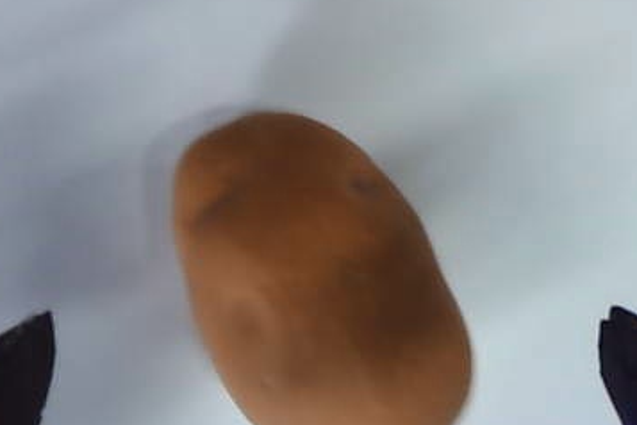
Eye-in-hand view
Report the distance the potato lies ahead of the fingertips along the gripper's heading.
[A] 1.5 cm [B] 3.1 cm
[B]
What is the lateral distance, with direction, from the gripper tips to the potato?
0.2 cm left
